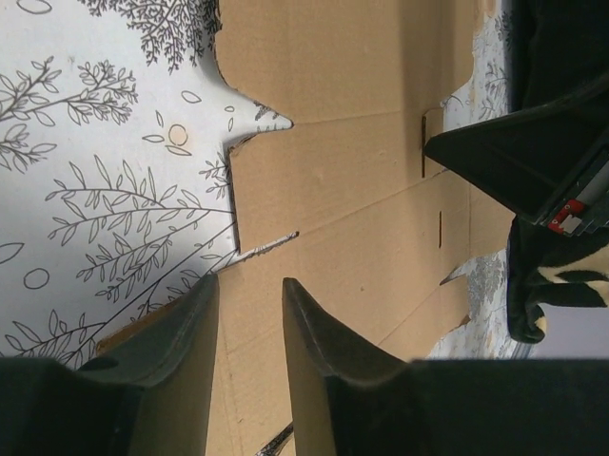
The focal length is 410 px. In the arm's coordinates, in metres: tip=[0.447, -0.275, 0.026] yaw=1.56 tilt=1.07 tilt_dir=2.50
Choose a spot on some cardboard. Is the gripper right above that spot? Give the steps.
Cardboard: pixel (355, 66)
Going straight down, the gripper lands at: (224, 278)
Offset right in the image ≈ 0.083 m
Offset up in the image ≈ 0.098 m
Image right, in the arm's axes = (cos(yaw), sin(yaw)) = (cos(1.56), sin(1.56)) = (0.011, 1.000)
Image up, in the arm's axes = (-sin(yaw), cos(yaw)) = (-1.000, 0.011)
Move = offset right * image right + offset up * image up = 0.083 * (0.011, 1.000) + 0.098 * (-1.000, 0.011) = (-0.097, 0.084) m
Goal = tip + move = (0.447, -0.275) + (-0.097, 0.084) = (0.350, -0.191) m
Distance to move = sqrt((-0.097)^2 + 0.084^2) = 0.128 m
Lined up (within 0.02 m)? 0.128 >= 0.02, so no
